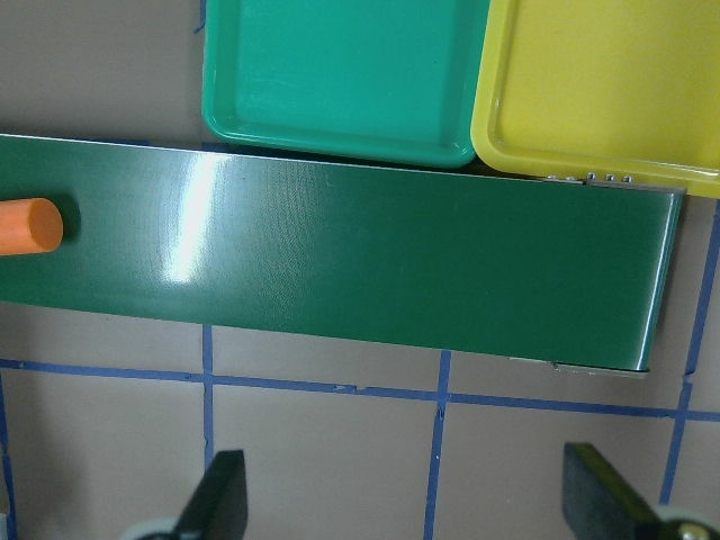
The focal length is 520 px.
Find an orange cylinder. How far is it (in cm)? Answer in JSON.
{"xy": [30, 222], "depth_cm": 42.1}
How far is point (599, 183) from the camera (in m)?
0.415
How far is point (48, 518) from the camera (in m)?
0.608
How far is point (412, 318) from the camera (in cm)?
44.5
